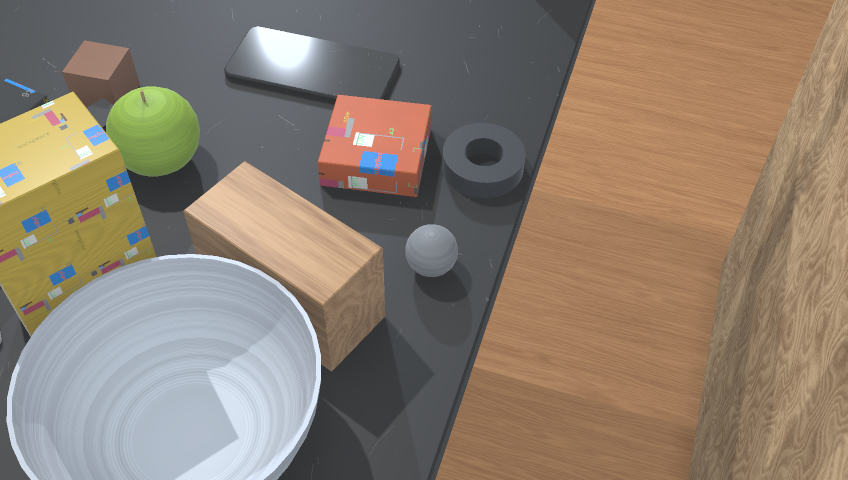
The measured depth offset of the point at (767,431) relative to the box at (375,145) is 23.5 centimetres.
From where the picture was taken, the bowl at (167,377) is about 65.9 centimetres away.
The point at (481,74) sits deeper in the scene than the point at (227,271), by 22.9 centimetres.
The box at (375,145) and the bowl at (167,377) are 24.7 centimetres apart.
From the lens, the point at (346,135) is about 77.5 centimetres away.
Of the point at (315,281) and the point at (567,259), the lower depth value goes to the point at (315,281).
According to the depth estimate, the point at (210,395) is 65.3 centimetres from the camera.
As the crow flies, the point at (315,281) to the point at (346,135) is 19.5 centimetres.
